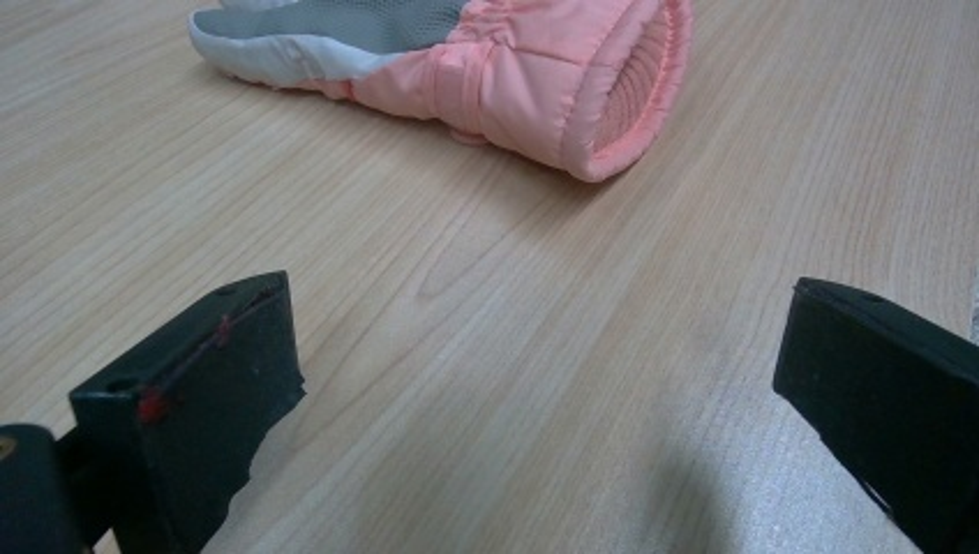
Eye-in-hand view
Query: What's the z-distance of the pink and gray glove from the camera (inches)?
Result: 5.4 inches
